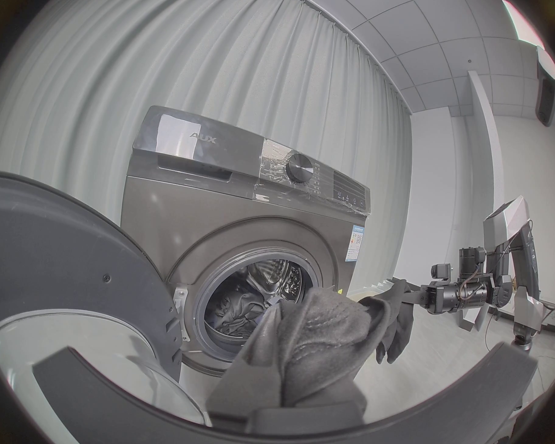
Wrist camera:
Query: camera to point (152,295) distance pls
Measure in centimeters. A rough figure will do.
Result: 15
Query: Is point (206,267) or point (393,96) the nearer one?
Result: point (206,267)
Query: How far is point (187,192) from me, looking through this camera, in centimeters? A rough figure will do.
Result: 23
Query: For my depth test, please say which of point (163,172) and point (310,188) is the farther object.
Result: point (310,188)
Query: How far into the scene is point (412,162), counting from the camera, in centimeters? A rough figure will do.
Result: 195
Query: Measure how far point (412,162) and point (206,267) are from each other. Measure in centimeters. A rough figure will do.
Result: 303
